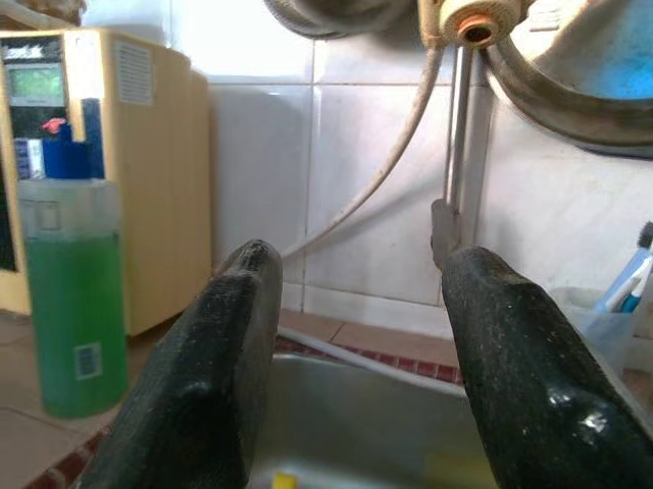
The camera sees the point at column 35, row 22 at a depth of 0.361 m.
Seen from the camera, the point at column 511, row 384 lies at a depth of 0.064 m.
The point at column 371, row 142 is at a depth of 0.451 m.
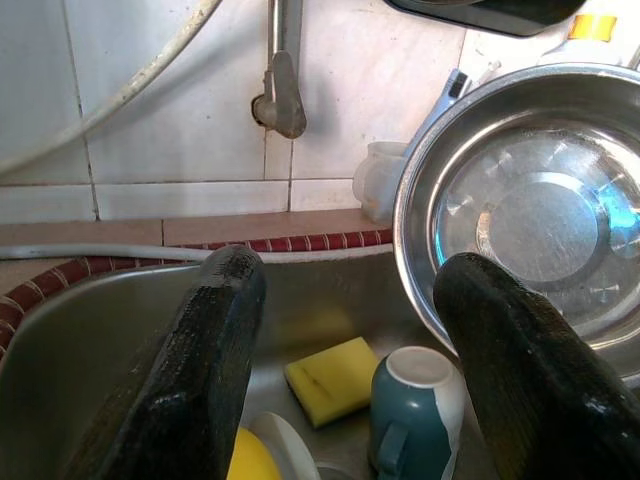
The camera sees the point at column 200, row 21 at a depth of 0.300 m.
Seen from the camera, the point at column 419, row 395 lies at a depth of 0.312 m.
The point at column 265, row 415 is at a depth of 0.300 m.
